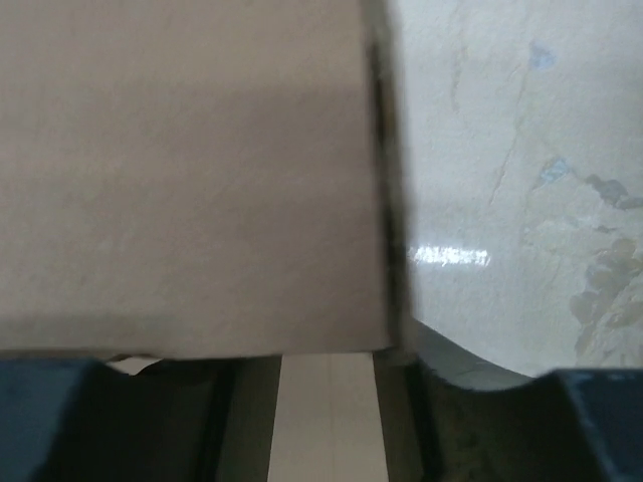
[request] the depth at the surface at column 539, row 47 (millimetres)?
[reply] About 238 mm from the camera.
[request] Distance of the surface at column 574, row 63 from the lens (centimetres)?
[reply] 23.8 cm from the camera.
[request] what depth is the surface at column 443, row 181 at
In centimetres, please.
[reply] Looks like 23.3 cm.
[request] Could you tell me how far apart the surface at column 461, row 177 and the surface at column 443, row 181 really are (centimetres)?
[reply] The distance is about 1.1 cm.
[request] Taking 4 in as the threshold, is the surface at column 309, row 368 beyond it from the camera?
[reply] yes
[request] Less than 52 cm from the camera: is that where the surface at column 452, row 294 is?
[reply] yes
